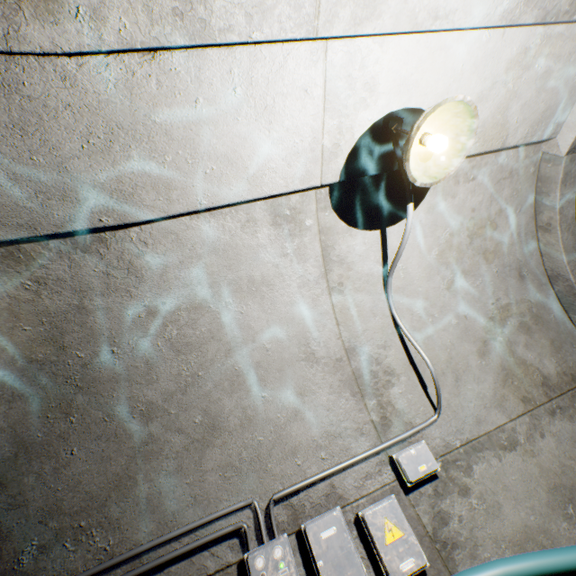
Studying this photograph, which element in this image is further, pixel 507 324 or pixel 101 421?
pixel 507 324

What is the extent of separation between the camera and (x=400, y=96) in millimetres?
1925

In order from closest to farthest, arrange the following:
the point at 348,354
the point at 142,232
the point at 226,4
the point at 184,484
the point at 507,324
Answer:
1. the point at 226,4
2. the point at 142,232
3. the point at 184,484
4. the point at 348,354
5. the point at 507,324

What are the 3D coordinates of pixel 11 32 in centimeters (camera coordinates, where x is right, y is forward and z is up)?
(-118, 123, 109)

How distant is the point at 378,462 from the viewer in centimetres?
228

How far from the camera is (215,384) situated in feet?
7.47

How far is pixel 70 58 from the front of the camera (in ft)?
4.17

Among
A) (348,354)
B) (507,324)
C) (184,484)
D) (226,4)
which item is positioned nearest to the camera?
(226,4)

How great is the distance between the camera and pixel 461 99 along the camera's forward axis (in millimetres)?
1529

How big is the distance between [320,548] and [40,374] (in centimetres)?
219

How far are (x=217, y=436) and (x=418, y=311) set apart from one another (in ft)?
6.81

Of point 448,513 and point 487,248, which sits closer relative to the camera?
point 448,513

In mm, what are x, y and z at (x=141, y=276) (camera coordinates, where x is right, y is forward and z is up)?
(-1039, 2047, 80)

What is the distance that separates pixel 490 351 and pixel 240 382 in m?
2.40

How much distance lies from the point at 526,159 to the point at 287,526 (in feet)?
12.7

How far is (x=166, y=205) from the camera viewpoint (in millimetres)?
1806

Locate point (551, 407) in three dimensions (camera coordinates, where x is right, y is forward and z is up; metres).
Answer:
(2.38, 2.60, -1.08)

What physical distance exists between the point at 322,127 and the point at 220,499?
267 cm

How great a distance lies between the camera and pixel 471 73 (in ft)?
6.57

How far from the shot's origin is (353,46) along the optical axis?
164cm

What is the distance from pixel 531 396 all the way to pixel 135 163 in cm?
368

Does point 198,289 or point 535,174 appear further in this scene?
point 535,174

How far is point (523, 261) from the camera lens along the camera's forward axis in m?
3.11
